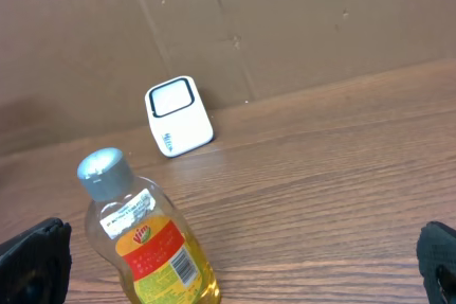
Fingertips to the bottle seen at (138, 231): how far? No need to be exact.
16 cm away.
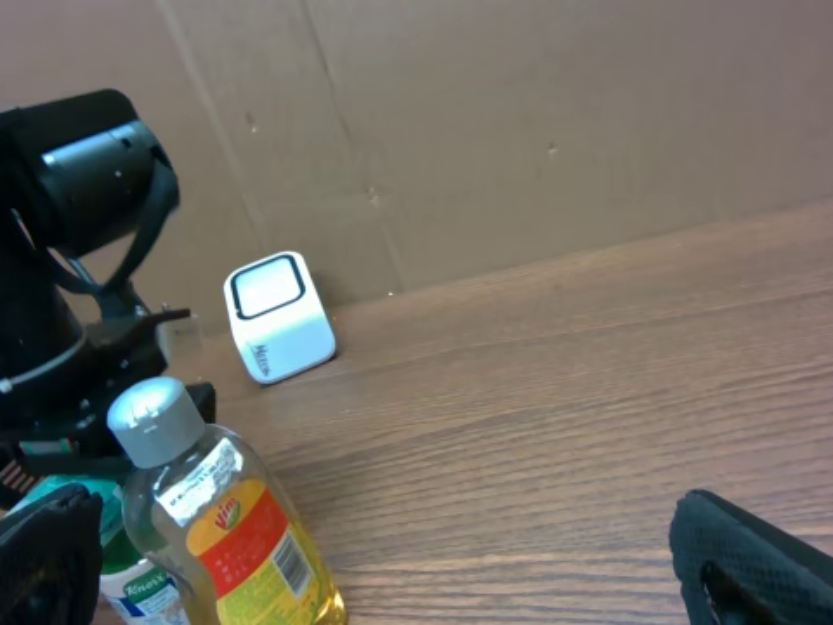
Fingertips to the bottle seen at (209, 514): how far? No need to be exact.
16 cm away.
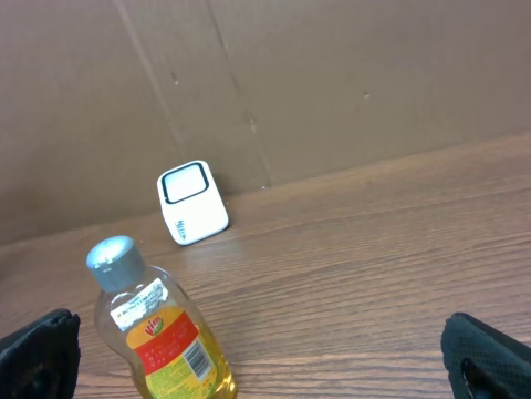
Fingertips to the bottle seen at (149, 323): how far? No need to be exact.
16 cm away.
